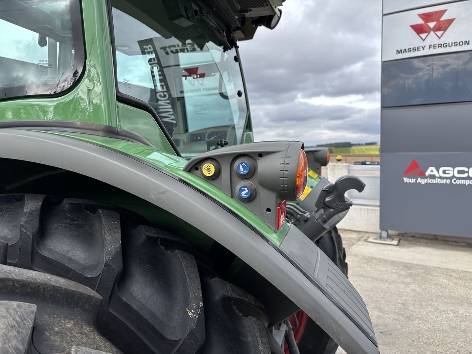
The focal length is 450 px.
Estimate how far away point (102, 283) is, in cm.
96.3
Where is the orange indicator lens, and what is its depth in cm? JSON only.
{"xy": [301, 174], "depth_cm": 100.5}
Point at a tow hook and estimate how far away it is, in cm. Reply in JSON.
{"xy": [329, 205], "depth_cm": 165.0}
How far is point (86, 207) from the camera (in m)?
1.076
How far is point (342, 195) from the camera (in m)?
1.644
